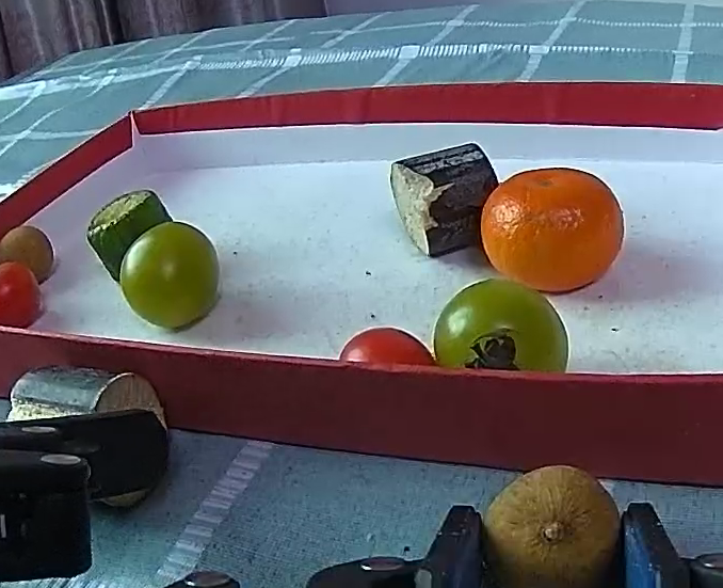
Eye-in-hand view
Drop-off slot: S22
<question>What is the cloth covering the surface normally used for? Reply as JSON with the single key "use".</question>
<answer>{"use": "covering and protecting a table"}</answer>
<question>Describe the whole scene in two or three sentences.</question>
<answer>A shallow tray with red sides and a white inside sits on a teal cloth with white lines. It holds an orange citrus fruit, round green and red tomato-like items, a small brown round item and two cut cylindrical chunks, one green and one dark. In front of the tray, black gripper jaws hold a brown round item, and another cut chunk is beside dark gripper parts on the left.</answer>
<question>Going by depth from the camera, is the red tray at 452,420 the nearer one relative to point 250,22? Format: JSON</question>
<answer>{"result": true}</answer>
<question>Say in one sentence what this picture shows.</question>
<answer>Black grippers hold items in front of a red-sided tray containing fruit, tomato-like items and cut chunks on a teal cloth.</answer>
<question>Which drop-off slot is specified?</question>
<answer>Slot S22</answer>
